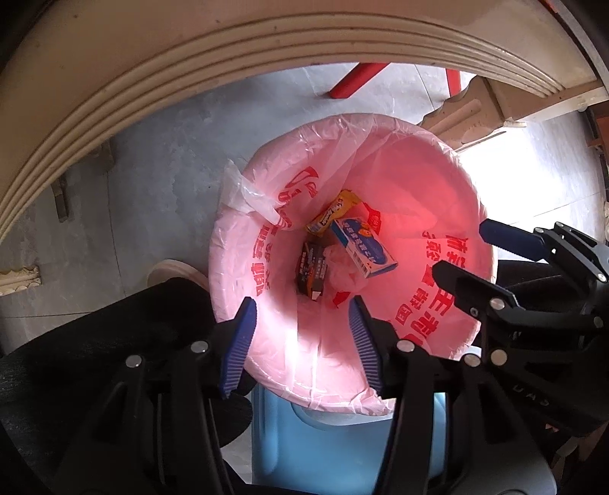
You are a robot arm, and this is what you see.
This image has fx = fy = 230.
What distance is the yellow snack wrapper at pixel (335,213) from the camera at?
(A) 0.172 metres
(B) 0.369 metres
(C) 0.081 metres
(B) 0.369 metres
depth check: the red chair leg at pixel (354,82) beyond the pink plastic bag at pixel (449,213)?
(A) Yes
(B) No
(A) Yes
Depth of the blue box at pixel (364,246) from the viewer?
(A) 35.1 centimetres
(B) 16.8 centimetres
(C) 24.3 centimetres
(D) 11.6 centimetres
(A) 35.1 centimetres
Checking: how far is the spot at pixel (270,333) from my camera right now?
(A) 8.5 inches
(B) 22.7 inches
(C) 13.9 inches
(A) 8.5 inches
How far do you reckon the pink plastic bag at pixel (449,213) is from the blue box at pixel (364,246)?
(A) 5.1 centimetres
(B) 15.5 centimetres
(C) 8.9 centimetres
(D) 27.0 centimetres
(B) 15.5 centimetres
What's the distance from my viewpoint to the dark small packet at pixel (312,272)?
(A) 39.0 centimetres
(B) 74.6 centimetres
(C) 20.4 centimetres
(A) 39.0 centimetres
